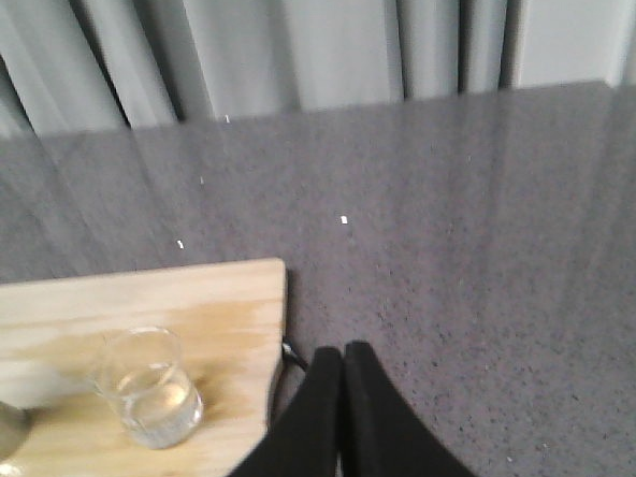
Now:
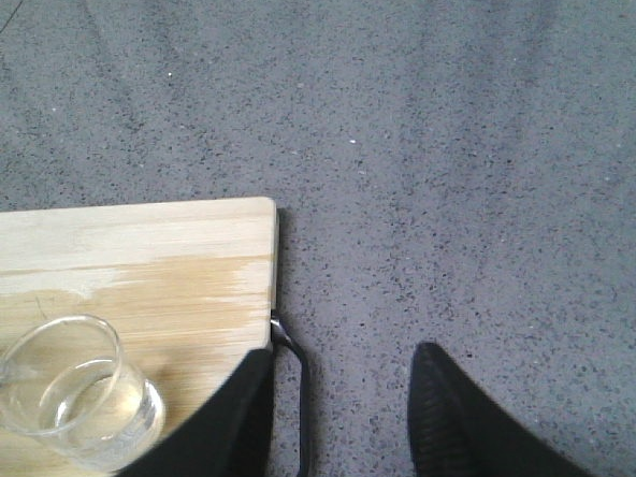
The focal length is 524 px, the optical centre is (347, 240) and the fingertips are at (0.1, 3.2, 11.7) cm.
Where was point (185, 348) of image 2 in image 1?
[217, 364]
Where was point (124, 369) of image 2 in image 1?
[178, 370]
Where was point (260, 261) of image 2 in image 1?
[274, 303]
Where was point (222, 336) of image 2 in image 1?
[245, 355]
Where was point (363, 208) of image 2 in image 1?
[353, 266]
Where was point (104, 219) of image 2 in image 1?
[154, 280]
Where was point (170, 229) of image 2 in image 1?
[204, 284]
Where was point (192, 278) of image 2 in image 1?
[221, 317]
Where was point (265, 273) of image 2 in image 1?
[278, 310]
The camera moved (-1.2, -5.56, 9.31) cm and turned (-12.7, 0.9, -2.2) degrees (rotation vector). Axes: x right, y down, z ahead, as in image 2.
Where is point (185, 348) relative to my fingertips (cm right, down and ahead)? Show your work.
In image 1: (217, 364)
Lens distortion: small
Corrected for the turn = (217, 364) rotated by (12.7, -0.9, 2.2) degrees = (209, 241)
Disparity in y = 241 - 348 = -107 px
Pixels from centre = 241 - 240 = 1 px
Depth = (focal length * move down - pixels from centre * move ahead) / disparity = (524 * (-5.56) - 1 * 9.31) / (-107) = (-2913.44 - 9.31) / (-107) = -2922.75 / (-107) = 27.3 cm
Right of the camera = (x - centre x) * depth / focal length = (185 - 347) * 27.3 / 524 = -8.4 cm
Down from the camera = (y - centre y) * depth / focal length = (348 - 240) * 27.3 / 524 = 5.6 cm
Offset = (right, down, depth) - fingertips = (-8.4, 5.6, 27.3) - (0.1, 3.2, 11.7) = (-8.5, 2.4, 15.6) cm
Between the fingers? no
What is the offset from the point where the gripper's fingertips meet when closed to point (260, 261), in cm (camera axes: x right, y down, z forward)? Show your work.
In image 1: (274, 303)
Lens distortion: small
Corrected for the turn = (274, 303) rotated by (12.7, -0.9, 2.2) degrees = (266, 183)
Disparity in y = 183 - 261 = -78 px
Pixels from centre = 183 - 240 = -57 px
Depth = (focal length * move down - pixels from centre * move ahead) / disparity = (524 * (-5.56) - (-57) * 9.31) / (-78) = (-2913.44 - (-530.67)) / (-78) = -2382.77 / (-78) = 30.5 cm
Right of the camera = (x - centre x) * depth / focal length = (260 - 347) * 30.5 / 524 = -5.1 cm
Down from the camera = (y - centre y) * depth / focal length = (261 - 240) * 30.5 / 524 = 1.2 cm
Offset = (right, down, depth) - fingertips = (-5.1, 1.2, 30.5) - (0.1, 3.2, 11.7) = (-5.2, -2.0, 18.8) cm
Between the fingers? no
